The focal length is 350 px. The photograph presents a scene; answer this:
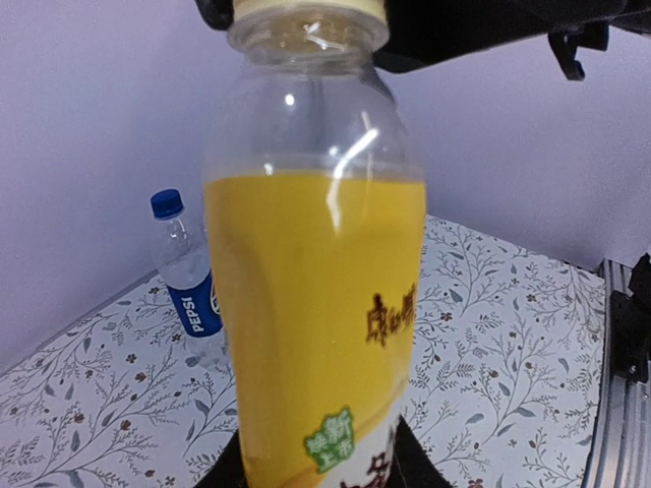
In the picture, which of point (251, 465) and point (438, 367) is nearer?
point (251, 465)

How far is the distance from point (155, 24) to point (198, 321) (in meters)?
0.465

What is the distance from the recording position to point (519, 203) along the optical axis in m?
0.637

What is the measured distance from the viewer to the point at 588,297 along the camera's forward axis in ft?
1.575

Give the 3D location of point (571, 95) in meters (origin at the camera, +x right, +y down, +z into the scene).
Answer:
(0.447, -0.260, 0.474)

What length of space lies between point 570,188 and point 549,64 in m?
0.241

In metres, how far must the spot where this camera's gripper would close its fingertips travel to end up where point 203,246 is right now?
0.281

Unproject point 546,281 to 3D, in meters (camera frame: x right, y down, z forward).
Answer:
(0.399, 0.073, 0.526)

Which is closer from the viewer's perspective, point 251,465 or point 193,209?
point 251,465

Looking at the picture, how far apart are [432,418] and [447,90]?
1.929ft

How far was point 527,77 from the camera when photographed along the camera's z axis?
1.678 ft

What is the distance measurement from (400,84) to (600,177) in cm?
45.4

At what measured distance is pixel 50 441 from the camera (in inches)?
11.53

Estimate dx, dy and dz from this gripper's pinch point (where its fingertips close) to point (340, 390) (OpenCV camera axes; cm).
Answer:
(0.2, -3.0, -4.8)

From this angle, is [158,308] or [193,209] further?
[193,209]

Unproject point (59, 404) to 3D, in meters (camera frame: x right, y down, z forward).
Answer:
(-0.358, 0.224, 0.342)

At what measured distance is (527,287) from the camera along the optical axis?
1.696 feet

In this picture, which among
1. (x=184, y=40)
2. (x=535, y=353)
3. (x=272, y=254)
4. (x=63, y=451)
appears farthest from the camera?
(x=184, y=40)

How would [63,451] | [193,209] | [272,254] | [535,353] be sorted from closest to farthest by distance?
[272,254], [63,451], [535,353], [193,209]

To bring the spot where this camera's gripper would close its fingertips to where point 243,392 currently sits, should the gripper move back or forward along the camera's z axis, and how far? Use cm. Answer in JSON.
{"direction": "back", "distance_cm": 4.4}

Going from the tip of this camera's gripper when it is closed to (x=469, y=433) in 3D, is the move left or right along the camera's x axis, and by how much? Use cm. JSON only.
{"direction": "right", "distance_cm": 16.5}

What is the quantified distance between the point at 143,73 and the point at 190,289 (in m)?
0.374

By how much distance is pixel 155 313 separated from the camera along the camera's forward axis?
0.495 meters

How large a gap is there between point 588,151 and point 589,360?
0.377 metres

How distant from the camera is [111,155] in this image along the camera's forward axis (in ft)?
1.540

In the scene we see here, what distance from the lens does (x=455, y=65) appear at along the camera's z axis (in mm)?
583

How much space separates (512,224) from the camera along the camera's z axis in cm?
66.6
